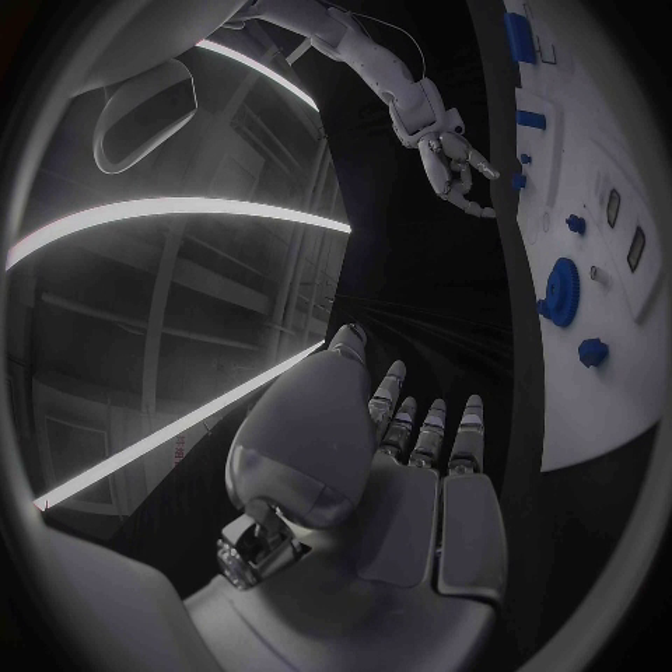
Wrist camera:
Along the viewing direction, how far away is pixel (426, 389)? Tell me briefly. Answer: Roughly 860 mm from the viewpoint.
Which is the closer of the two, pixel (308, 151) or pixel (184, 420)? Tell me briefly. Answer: Pixel (184, 420) is nearer.
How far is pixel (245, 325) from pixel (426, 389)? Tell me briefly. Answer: It comes to 2422 mm.
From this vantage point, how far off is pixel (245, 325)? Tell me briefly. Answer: Maybe 2502 mm.
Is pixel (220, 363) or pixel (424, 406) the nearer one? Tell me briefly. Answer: Should be pixel (424, 406).
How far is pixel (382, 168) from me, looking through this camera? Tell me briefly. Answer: I'd say 1124 mm.
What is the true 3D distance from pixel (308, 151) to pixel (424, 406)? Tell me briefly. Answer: Looks like 3811 mm.
